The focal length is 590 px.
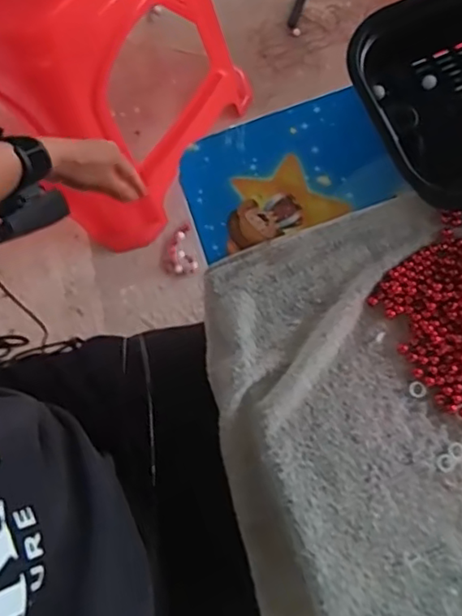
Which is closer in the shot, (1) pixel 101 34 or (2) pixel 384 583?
(2) pixel 384 583

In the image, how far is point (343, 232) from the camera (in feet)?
1.546

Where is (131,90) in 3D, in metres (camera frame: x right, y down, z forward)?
(-0.196, -0.435, 1.133)

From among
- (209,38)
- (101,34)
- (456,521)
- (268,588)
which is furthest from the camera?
(209,38)

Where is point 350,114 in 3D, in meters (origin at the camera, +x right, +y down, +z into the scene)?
(0.106, -0.172, 0.490)

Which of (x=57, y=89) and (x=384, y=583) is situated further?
(x=57, y=89)

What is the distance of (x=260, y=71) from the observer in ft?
3.649

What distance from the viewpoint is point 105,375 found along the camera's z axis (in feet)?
1.711

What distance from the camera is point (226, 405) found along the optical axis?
46.9 cm

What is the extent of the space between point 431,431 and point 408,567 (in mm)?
89

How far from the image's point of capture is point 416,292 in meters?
0.450

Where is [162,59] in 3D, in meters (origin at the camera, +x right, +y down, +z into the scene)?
(-0.137, -0.500, 1.125)

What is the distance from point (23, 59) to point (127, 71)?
58.7 centimetres

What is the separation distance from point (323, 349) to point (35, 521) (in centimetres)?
23.3

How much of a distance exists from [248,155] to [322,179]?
0.227 ft

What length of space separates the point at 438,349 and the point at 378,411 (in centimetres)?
6.4

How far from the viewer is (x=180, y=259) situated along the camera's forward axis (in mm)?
995

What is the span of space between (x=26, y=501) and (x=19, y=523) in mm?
11

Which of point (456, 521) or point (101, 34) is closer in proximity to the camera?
point (456, 521)

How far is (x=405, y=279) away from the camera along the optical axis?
45.4 cm

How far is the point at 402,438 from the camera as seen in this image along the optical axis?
442 mm

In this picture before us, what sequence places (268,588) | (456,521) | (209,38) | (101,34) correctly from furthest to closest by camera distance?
(209,38) → (101,34) → (268,588) → (456,521)

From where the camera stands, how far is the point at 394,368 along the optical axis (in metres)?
0.450
